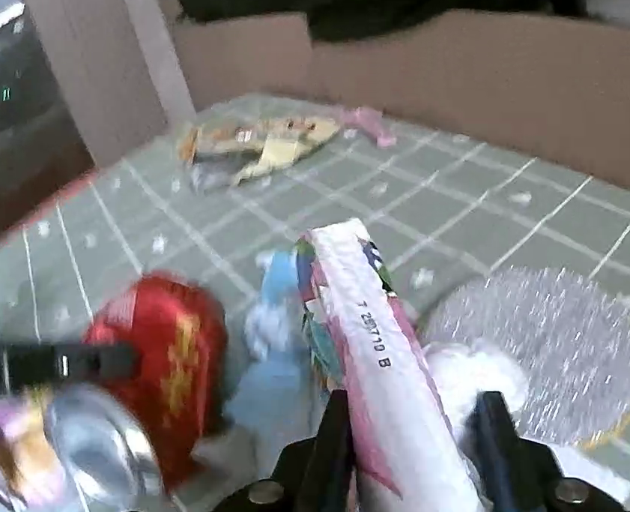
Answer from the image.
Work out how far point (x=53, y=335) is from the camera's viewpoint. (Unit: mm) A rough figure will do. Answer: Approx. 303 mm.
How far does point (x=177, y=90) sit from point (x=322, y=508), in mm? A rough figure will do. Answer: Approx. 935 mm.
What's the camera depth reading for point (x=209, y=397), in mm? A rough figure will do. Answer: Approx. 197 mm.
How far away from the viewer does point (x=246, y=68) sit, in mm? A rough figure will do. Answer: Approx. 630 mm.
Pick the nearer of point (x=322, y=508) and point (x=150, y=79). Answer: Point (x=322, y=508).
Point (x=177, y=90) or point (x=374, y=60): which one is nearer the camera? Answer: Point (x=374, y=60).
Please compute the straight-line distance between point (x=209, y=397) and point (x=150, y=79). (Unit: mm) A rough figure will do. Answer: Approx. 816 mm.
